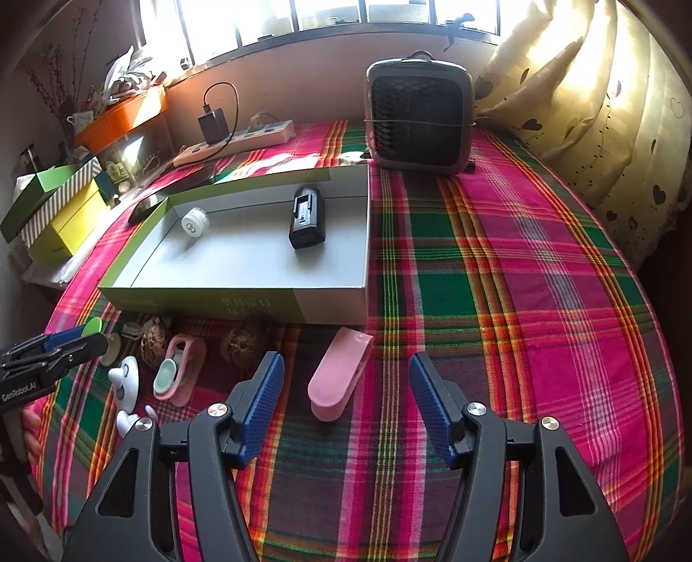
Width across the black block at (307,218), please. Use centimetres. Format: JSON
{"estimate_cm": 2.7}
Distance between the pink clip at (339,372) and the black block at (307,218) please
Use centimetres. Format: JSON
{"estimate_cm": 12.8}
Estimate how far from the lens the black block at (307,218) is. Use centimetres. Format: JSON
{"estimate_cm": 20.3}
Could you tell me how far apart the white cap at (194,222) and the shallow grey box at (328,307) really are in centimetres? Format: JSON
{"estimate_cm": 17.8}
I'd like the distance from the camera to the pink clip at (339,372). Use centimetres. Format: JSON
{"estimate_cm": 12.1}
